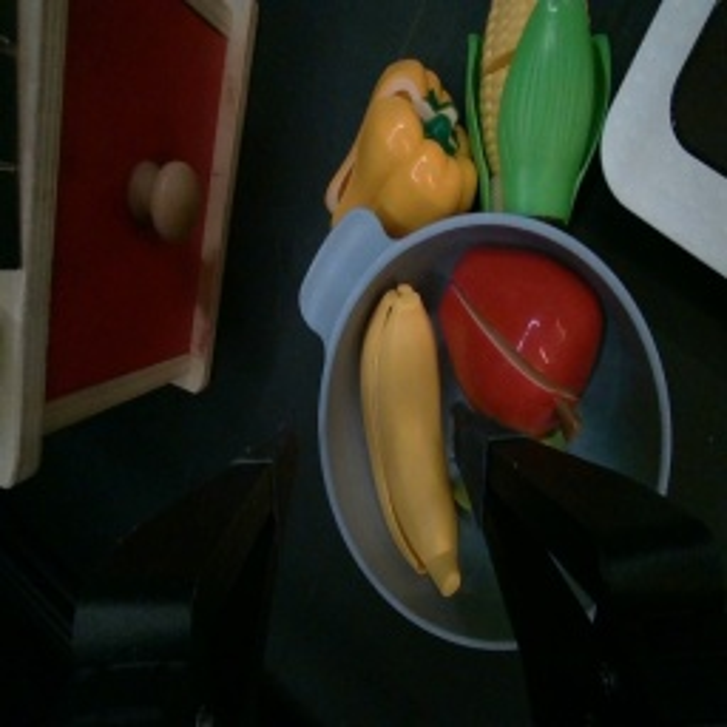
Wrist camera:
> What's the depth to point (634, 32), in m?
about 0.166 m
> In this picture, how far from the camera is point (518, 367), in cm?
about 13.8 cm
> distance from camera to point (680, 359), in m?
about 0.174 m
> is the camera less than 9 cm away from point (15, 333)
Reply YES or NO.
NO
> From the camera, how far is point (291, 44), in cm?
about 20.9 cm
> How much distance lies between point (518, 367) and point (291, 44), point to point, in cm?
about 15.8 cm
